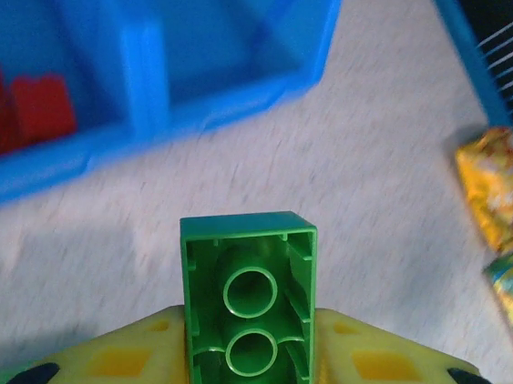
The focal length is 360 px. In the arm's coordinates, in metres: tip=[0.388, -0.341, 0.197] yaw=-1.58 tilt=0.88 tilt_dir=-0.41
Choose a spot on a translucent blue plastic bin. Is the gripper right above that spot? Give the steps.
Translucent blue plastic bin: at (146, 82)
Spot straight below the gripper: (250, 329)
Offset right in the picture: about -0.025 m
Offset up in the picture: about 0.127 m
Picture right, in the arm's axes = (cos(yaw), sin(yaw)) = (cos(-1.58), sin(-1.58)) = (-0.009, -1.000)
Picture up, in the arm's axes = (-sin(yaw), cos(yaw)) = (1.000, -0.009)
Move = offset right * picture right + offset up * picture up = -0.025 * (-0.009, -1.000) + 0.127 * (1.000, -0.009) = (0.127, 0.024) m
Target = tip + move = (0.388, -0.341) + (0.127, 0.024) = (0.515, -0.317) m
Length of the move = sqrt(0.127^2 + 0.024^2) = 0.129 m
Lined up (within 0.02 m)? 0.129 >= 0.02, so no
